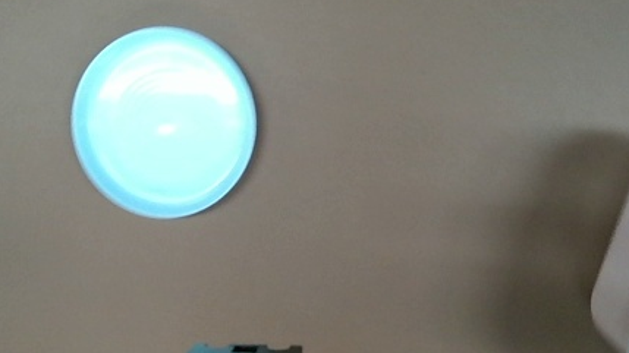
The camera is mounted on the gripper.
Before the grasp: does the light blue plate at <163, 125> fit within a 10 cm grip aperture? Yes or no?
No.
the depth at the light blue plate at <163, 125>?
57.9 cm.
